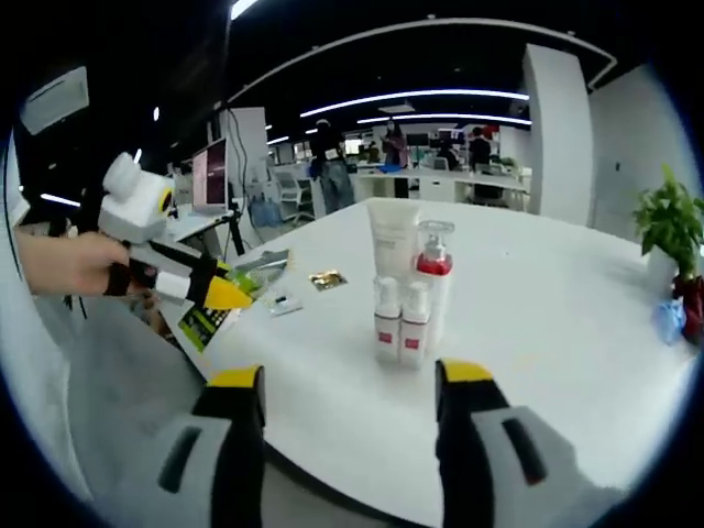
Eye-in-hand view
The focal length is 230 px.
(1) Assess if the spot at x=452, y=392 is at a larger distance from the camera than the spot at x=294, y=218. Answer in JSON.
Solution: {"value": false}
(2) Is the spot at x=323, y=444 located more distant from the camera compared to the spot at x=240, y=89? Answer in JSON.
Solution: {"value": false}
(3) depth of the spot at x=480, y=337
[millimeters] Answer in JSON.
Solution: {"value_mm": 282}
